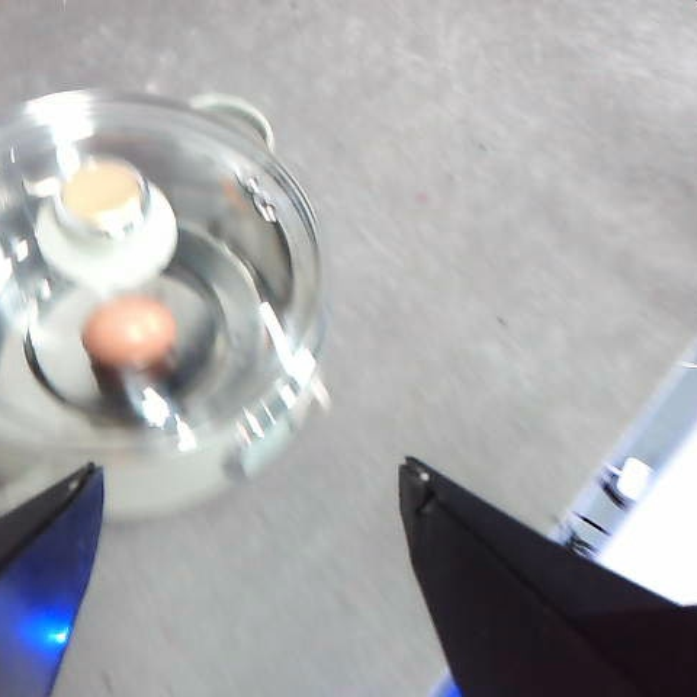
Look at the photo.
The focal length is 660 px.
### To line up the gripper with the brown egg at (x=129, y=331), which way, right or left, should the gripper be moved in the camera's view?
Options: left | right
left

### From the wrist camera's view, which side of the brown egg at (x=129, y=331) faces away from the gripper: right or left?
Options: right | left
left

